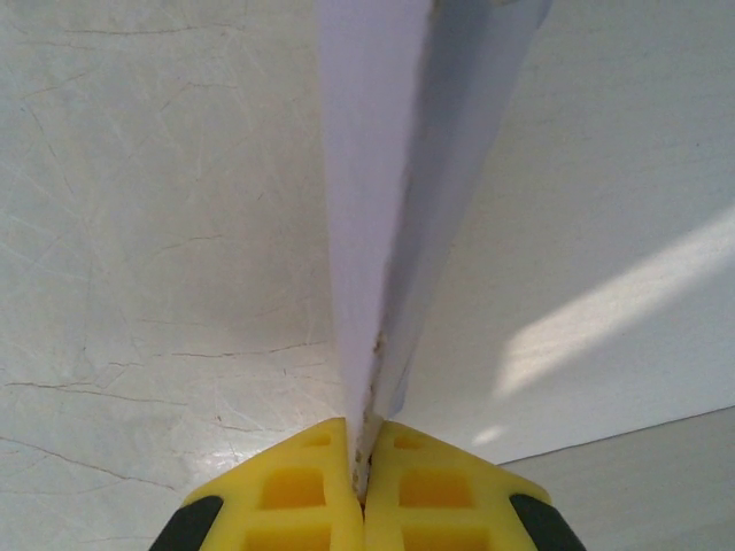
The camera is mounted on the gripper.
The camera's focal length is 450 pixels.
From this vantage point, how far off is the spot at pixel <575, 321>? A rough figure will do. 6 inches
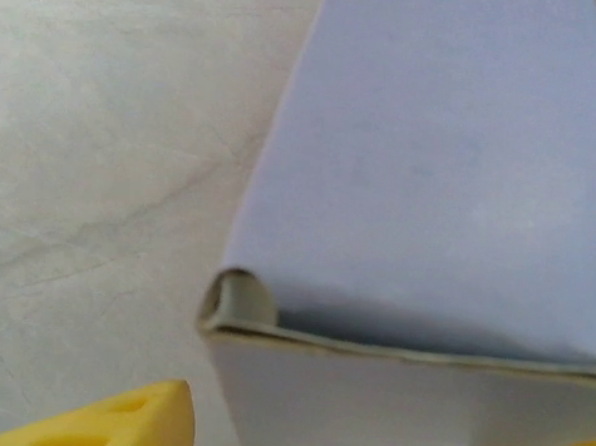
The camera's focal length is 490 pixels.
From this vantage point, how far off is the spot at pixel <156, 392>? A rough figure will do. 3 inches
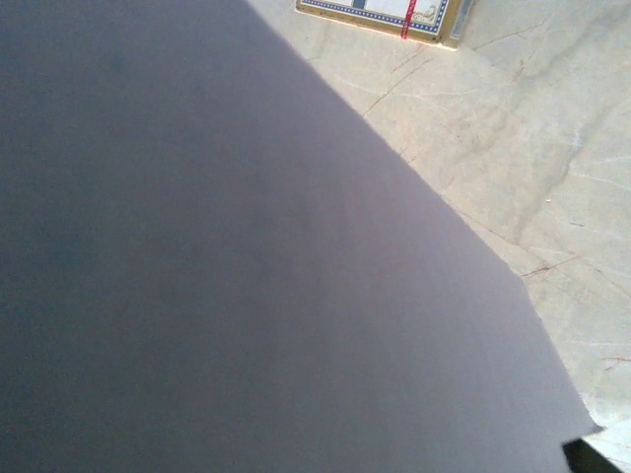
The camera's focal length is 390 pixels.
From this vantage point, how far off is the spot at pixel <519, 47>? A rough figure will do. 6 inches
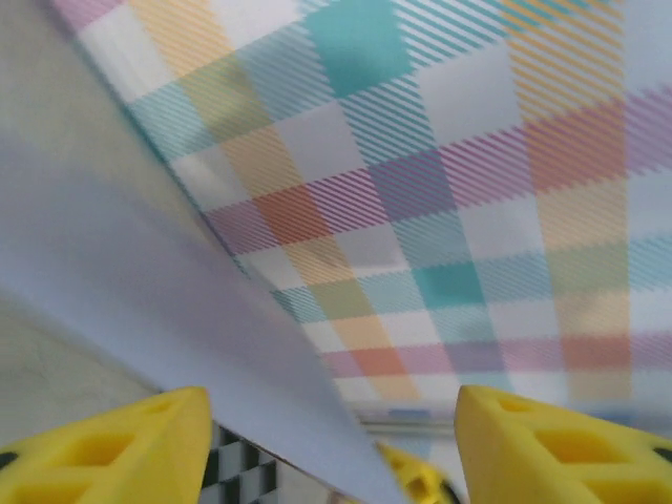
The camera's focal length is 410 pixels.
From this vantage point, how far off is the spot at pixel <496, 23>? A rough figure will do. 15 inches
